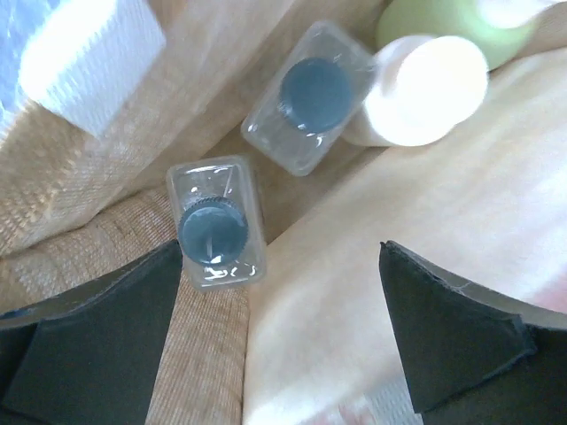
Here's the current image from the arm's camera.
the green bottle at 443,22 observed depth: 22.0 centimeters
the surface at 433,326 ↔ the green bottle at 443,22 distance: 20.6 centimeters
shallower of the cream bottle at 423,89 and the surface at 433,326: the surface at 433,326
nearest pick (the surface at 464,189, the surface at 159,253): the surface at 159,253
